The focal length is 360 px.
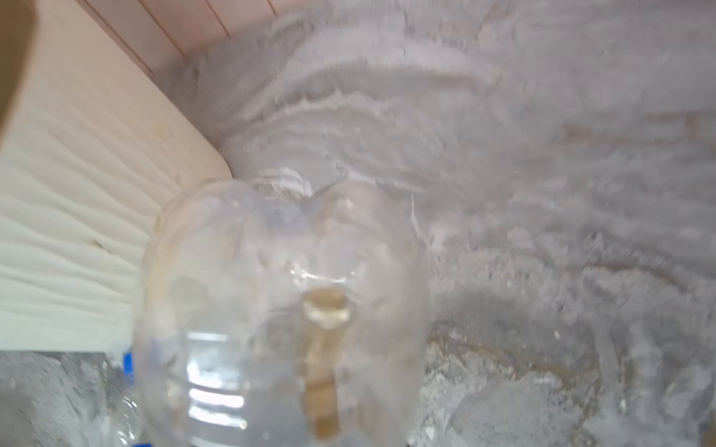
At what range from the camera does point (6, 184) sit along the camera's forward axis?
132 millimetres

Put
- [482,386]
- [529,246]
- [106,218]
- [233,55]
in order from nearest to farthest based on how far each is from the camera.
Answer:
1. [106,218]
2. [482,386]
3. [529,246]
4. [233,55]

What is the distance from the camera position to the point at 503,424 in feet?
0.702

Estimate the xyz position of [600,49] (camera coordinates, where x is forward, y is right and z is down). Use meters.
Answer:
(0.276, 0.151, -0.105)

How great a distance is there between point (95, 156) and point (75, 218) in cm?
3.4

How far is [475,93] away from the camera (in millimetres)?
291

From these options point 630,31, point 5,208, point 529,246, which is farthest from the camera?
point 630,31

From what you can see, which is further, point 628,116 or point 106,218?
point 628,116

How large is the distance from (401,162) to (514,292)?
114 millimetres

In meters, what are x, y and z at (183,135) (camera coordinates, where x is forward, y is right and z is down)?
(0.260, -0.138, -0.065)

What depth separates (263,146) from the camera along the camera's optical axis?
0.337m

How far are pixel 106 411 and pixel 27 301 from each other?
18.0 centimetres

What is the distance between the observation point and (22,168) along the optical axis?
137mm

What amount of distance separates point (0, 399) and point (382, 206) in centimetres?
47.7

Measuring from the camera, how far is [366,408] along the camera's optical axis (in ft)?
0.267

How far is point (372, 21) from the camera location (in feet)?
1.142

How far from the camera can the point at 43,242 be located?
15.4cm

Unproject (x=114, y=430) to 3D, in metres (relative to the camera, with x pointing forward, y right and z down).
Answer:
(0.275, -0.217, 0.175)

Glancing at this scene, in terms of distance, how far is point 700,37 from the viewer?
0.261 meters

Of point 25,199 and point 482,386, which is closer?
point 25,199

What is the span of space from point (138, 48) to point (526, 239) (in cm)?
51.3
